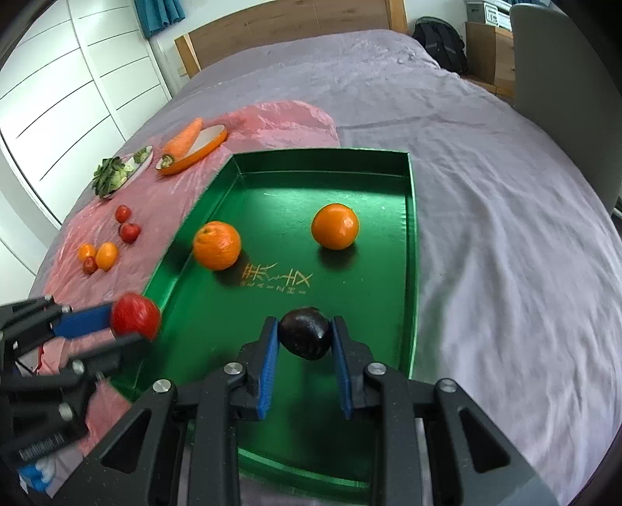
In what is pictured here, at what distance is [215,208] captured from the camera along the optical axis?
10.54 inches

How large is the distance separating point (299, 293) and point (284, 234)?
0.065m

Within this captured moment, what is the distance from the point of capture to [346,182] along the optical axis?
0.830ft

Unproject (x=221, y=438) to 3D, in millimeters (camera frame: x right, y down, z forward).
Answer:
(-21, 46, 47)

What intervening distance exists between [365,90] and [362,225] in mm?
459

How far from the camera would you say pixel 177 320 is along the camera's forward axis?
0.196 meters

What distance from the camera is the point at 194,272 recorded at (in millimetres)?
224

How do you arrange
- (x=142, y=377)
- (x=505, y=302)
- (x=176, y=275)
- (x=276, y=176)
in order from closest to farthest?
1. (x=505, y=302)
2. (x=142, y=377)
3. (x=176, y=275)
4. (x=276, y=176)

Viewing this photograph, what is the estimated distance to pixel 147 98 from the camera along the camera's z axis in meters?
1.168

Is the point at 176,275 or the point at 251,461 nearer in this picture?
the point at 251,461

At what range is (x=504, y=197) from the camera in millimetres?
186

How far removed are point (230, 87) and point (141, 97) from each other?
1.048 metres

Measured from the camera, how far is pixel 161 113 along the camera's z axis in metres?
0.887

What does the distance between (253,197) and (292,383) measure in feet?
0.677

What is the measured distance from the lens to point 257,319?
18.3 centimetres

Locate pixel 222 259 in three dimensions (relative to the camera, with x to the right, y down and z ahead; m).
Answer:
(-0.069, -0.001, 0.198)

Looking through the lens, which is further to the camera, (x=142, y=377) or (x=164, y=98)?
(x=164, y=98)

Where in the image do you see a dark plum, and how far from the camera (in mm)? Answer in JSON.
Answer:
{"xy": [306, 333], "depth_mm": 109}
